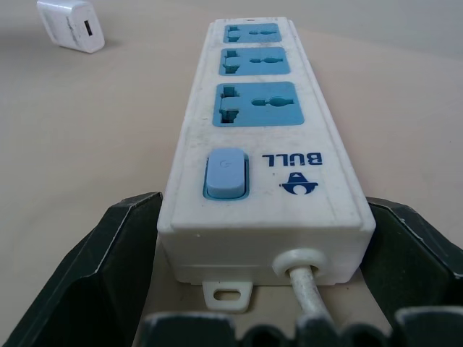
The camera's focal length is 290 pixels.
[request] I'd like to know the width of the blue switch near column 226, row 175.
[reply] Roughly 1.0 cm
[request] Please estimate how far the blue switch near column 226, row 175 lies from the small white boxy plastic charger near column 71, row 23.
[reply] Roughly 24.0 cm
